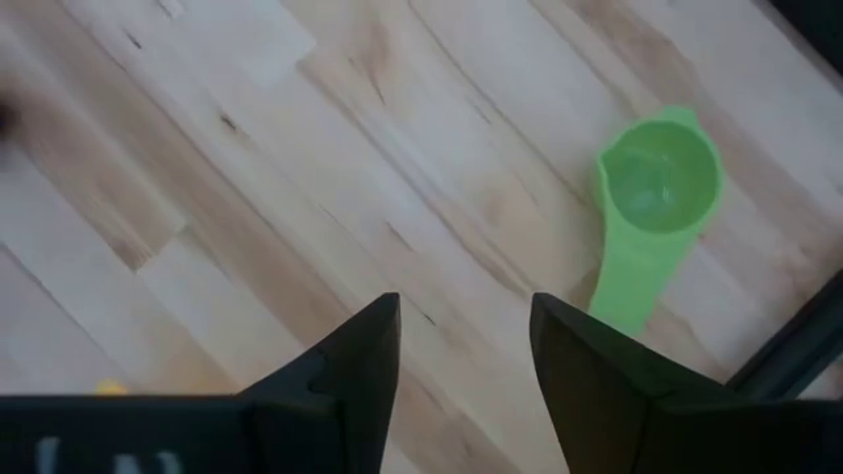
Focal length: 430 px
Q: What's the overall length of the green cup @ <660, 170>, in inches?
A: 4.0 inches
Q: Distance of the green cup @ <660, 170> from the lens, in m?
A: 0.253 meters
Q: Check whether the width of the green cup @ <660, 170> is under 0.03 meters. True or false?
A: false
